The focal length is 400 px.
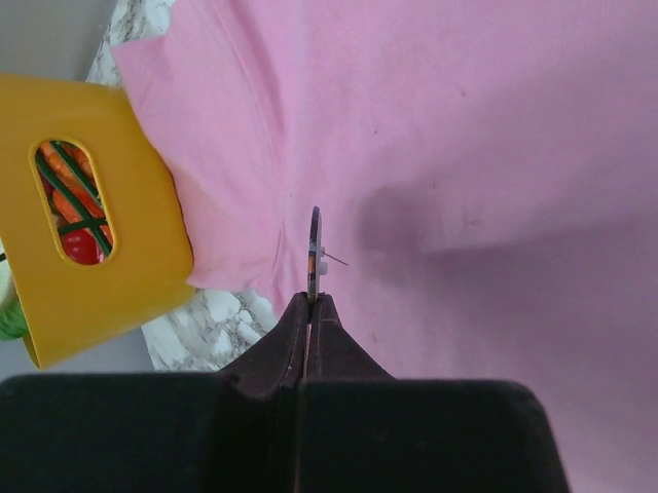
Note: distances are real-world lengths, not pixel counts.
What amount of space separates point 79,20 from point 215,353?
1.036 feet

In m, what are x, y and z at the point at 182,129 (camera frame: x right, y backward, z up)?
(-0.102, -0.275, 0.083)

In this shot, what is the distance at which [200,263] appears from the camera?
0.31m

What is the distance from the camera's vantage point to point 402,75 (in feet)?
0.48

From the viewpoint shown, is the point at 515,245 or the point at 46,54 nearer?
the point at 515,245

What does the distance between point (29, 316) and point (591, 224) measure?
0.920 feet

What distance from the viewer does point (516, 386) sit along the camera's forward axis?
0.03m

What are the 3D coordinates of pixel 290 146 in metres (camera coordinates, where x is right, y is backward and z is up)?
(-0.021, -0.203, 0.053)

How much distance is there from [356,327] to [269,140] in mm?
107

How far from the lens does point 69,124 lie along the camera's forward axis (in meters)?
0.26

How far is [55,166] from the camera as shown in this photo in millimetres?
288

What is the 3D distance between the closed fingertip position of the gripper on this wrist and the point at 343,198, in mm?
56

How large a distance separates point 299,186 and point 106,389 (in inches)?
6.99

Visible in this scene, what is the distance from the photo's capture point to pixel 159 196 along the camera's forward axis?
29.9cm

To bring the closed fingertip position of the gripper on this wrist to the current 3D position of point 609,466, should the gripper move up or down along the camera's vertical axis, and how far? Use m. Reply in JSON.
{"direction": "down", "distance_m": 0.049}

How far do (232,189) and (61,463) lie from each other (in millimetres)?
234

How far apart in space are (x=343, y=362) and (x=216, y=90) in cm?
21.0

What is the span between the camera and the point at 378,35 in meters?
0.15

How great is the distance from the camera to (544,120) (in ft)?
0.38

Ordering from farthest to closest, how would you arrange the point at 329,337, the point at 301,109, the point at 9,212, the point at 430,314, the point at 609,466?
the point at 9,212 → the point at 301,109 → the point at 430,314 → the point at 609,466 → the point at 329,337

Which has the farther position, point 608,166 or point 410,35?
point 410,35

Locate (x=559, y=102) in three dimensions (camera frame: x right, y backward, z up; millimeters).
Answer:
(63, -111, 42)

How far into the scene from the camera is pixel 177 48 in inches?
10.32

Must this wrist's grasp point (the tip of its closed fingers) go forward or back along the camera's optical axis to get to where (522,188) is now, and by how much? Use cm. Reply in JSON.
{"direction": "back", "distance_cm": 2.5}

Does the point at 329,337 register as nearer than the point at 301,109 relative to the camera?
Yes

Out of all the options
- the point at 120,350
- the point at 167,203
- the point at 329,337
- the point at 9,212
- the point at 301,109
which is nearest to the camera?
the point at 329,337

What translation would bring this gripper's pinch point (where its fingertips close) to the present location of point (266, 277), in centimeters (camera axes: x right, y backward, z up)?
(-3.4, -10.3, 0.2)
